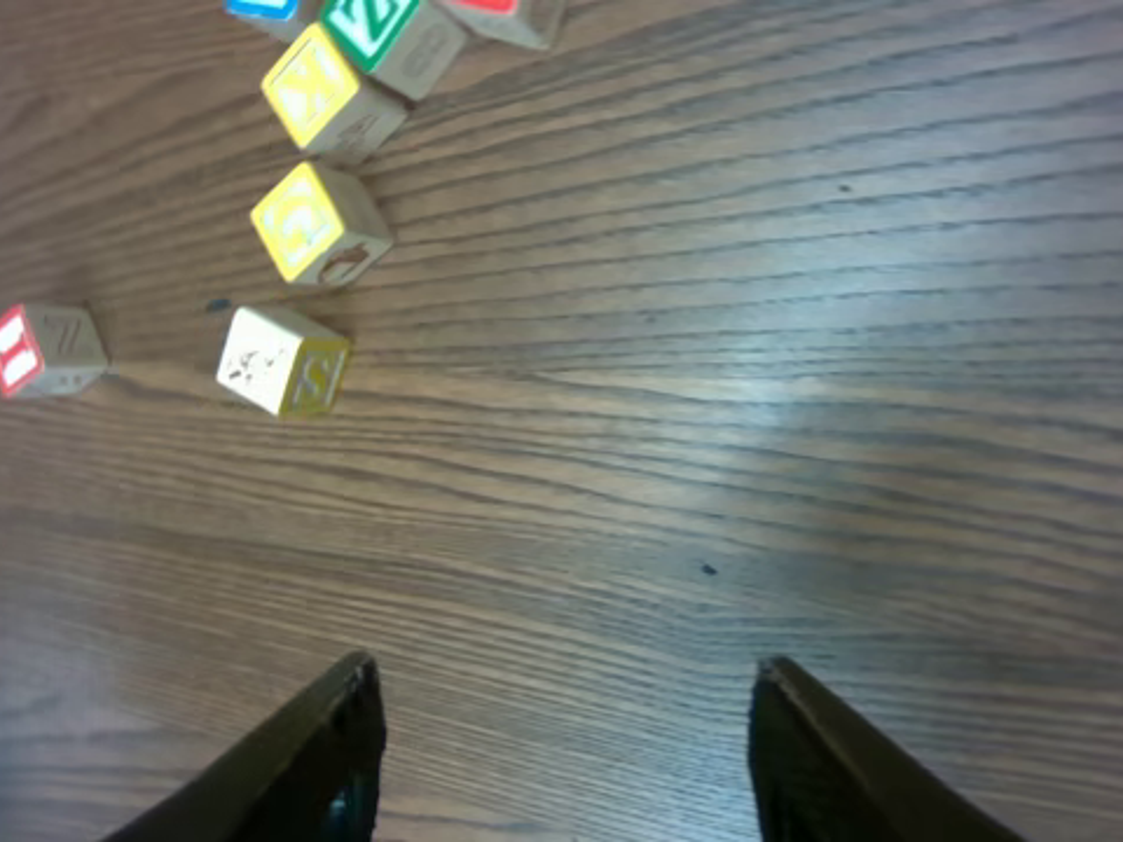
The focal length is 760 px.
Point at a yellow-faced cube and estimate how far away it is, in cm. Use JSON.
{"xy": [321, 225], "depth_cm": 25.0}
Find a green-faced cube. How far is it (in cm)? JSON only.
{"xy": [398, 38], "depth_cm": 23.6}
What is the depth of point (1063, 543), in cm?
20.4
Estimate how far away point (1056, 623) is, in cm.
20.6
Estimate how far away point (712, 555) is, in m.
0.240
